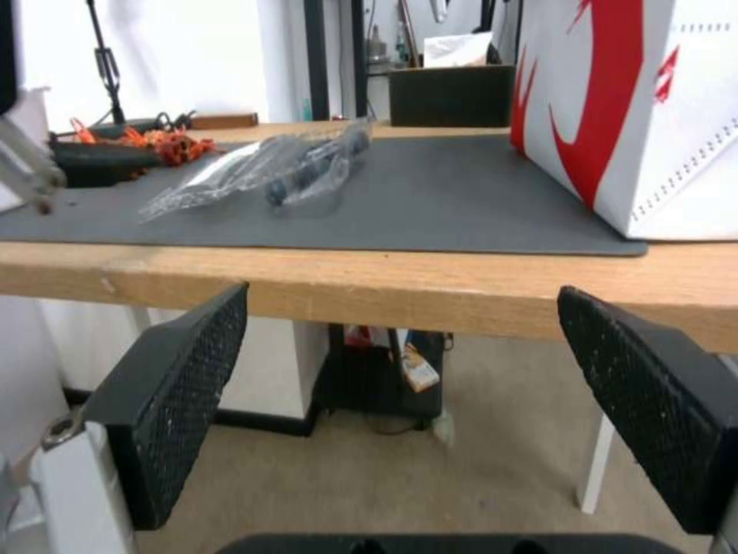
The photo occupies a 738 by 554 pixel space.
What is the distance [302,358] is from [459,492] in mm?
542

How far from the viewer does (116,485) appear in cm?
6.5

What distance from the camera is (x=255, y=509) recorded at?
1020 mm

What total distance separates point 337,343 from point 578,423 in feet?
2.634

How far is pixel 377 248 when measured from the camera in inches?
10.45

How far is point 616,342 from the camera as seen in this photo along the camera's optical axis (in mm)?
92

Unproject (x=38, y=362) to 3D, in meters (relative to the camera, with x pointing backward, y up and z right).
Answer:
(-1.286, -0.212, -1.152)

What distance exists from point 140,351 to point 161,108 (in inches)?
41.60

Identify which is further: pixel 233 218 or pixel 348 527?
pixel 348 527

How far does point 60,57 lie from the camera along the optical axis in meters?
0.956

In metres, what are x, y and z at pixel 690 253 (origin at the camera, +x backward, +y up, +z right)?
(-0.235, 0.013, 0.205)

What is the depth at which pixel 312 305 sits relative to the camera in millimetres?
238

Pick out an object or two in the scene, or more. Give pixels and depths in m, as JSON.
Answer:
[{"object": "container", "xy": [292, 168], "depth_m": 0.358}]

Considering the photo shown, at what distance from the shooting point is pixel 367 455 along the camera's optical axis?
1.135m

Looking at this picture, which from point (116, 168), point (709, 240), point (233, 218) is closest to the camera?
point (709, 240)

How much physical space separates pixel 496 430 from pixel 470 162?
0.906 m

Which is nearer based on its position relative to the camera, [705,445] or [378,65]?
[705,445]

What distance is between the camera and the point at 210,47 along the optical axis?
2.772 ft
